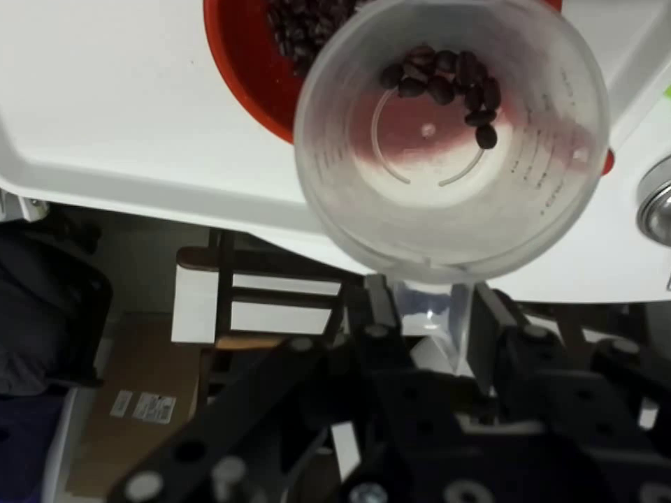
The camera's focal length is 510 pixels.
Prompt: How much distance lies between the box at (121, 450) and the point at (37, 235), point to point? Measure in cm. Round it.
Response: 159 centimeters

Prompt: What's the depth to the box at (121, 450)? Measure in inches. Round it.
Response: It's about 105 inches away.

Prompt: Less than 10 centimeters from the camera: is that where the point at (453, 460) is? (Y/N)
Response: Y.

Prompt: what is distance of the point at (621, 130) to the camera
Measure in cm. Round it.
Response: About 35 centimeters from the camera.

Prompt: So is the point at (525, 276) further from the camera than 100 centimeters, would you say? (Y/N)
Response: N.

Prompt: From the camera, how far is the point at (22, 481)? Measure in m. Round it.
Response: Estimated at 1.70 meters.

